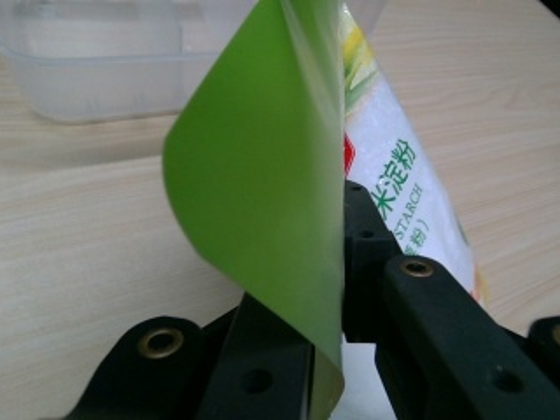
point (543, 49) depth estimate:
0.48 m
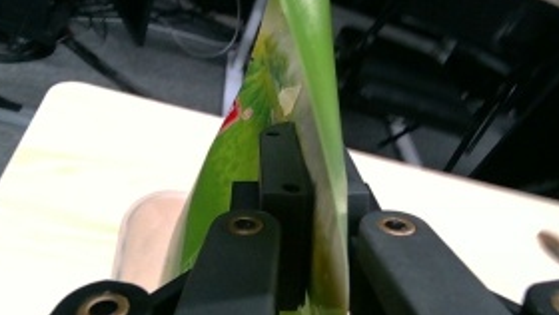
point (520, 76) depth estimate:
1.31 m
